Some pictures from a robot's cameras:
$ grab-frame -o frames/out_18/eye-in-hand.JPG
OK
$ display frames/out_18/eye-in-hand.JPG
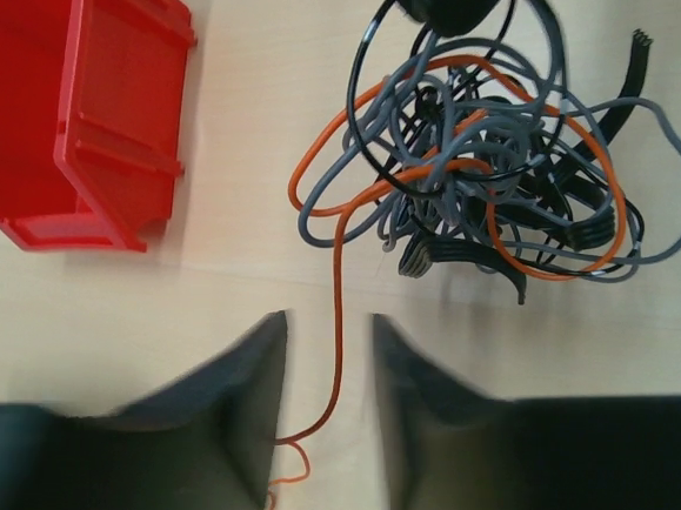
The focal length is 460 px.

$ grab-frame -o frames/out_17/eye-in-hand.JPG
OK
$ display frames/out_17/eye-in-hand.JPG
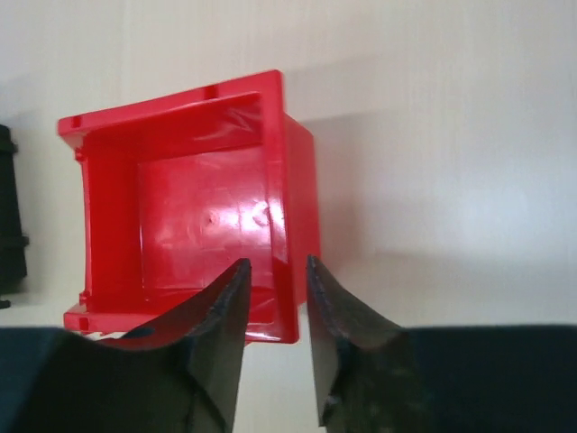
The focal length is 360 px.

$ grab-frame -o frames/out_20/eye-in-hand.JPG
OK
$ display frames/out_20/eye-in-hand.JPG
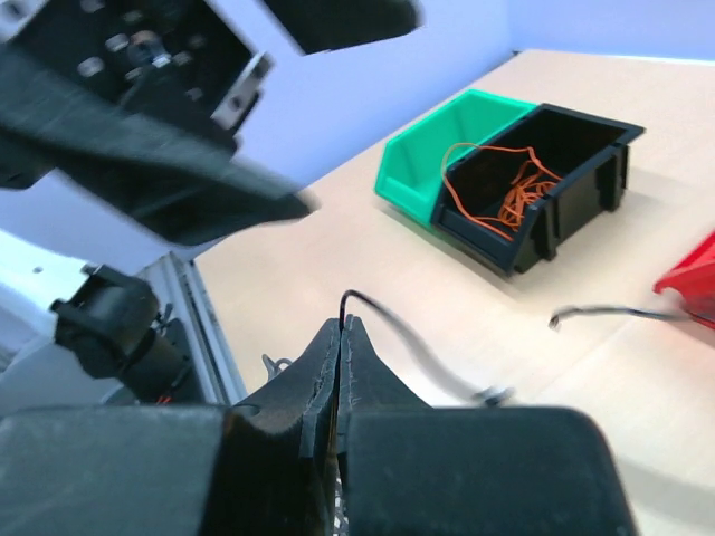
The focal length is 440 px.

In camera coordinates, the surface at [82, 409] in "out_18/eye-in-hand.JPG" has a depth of 321 millimeters.
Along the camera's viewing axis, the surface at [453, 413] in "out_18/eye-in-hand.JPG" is 68 millimeters out.
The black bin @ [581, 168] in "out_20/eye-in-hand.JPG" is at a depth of 387 millimeters.
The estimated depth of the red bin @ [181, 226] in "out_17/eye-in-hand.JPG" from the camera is 262 millimeters.
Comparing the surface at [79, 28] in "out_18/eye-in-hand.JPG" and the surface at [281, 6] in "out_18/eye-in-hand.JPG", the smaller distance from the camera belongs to the surface at [79, 28] in "out_18/eye-in-hand.JPG".
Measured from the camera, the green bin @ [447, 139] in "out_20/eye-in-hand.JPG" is 577 millimeters away.
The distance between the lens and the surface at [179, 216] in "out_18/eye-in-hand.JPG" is 298 millimeters.
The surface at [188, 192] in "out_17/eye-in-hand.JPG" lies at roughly 260 millimeters from the camera.
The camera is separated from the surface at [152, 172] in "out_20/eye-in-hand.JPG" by 149 millimeters.
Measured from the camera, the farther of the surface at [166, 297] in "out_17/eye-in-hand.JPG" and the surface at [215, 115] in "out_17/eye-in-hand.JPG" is the surface at [166, 297] in "out_17/eye-in-hand.JPG".
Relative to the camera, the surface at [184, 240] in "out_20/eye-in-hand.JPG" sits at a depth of 181 millimeters.
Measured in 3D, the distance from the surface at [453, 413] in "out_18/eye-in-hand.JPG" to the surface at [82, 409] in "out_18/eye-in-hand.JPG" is 332 millimeters.
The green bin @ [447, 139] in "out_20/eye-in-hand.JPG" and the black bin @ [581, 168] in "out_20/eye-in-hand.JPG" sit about 222 millimeters from each other.
